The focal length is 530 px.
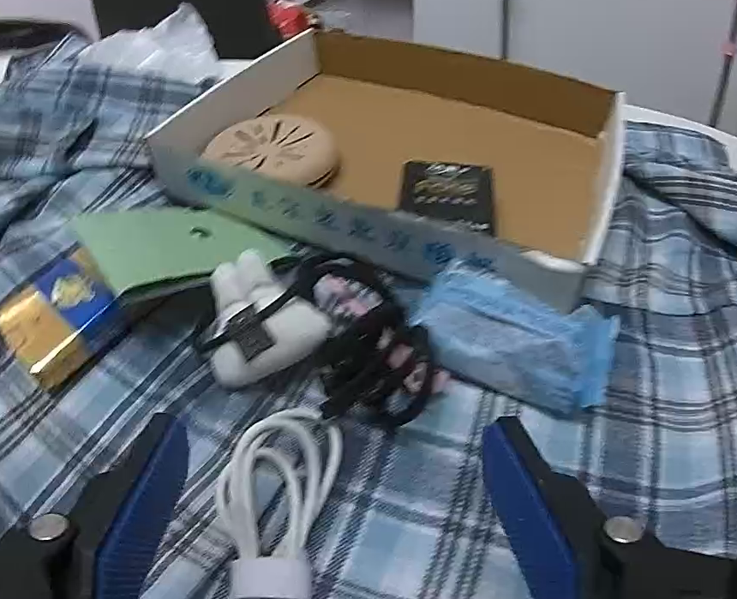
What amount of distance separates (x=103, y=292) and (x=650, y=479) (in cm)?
24.4

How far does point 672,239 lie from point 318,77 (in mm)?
287

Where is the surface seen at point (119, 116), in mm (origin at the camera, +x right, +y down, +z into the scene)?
(-170, -126, 319)

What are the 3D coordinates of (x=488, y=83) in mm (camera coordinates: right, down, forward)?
(86, -150, 341)

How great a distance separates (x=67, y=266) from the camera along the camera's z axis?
229 millimetres

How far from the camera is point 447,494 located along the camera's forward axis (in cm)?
17.3

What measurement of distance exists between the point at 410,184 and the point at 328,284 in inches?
3.26

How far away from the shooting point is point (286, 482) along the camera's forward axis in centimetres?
16.9

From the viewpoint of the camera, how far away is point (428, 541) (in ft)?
0.529

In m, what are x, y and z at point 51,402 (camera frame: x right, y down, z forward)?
(-0.137, 0.046, 0.197)

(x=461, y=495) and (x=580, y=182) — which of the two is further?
(x=580, y=182)

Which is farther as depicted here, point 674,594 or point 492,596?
point 492,596

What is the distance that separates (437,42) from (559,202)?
121.5 cm

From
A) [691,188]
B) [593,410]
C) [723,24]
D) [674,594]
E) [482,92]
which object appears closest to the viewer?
[674,594]

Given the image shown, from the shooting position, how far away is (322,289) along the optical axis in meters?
0.209

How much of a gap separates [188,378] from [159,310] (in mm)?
52

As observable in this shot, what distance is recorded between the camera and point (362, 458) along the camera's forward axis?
18.4 cm

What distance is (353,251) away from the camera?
25.0cm

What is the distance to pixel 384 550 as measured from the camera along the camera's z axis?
15.9cm

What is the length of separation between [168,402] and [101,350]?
2.18 inches

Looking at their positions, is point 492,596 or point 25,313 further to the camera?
point 25,313

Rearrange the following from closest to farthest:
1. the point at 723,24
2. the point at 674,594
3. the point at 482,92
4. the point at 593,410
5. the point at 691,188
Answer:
1. the point at 674,594
2. the point at 593,410
3. the point at 691,188
4. the point at 482,92
5. the point at 723,24

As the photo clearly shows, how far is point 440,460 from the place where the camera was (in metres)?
0.183
